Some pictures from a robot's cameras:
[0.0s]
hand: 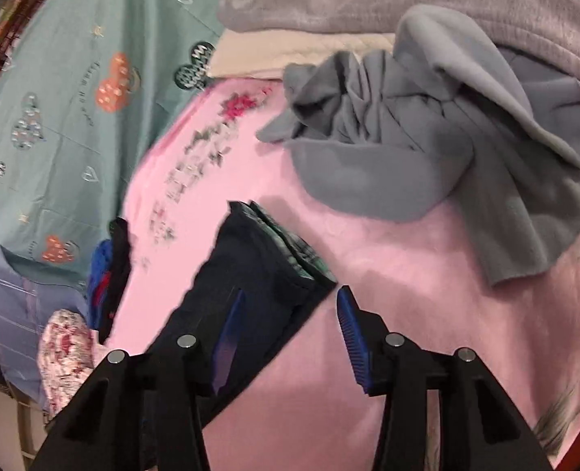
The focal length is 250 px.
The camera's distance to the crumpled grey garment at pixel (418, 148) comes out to 11.6 centimetres.
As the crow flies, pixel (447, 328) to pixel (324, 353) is 6.7 centimetres.
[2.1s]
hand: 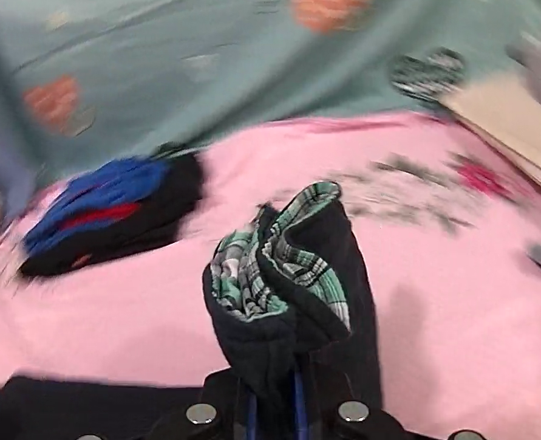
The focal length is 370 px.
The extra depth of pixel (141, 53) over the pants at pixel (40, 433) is 40.5 centimetres.
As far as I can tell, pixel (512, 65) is 60.2 centimetres from the camera.
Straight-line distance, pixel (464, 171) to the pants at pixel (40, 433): 56.4 centimetres.
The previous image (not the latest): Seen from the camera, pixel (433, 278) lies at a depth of 10.5 centimetres.
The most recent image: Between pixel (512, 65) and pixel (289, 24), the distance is 45.9 centimetres.
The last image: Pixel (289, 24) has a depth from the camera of 59.8 centimetres.
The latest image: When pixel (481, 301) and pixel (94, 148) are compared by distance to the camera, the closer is pixel (481, 301).
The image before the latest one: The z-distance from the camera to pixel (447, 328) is 8.8 centimetres.
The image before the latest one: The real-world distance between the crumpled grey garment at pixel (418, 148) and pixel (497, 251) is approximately 6.8 centimetres.
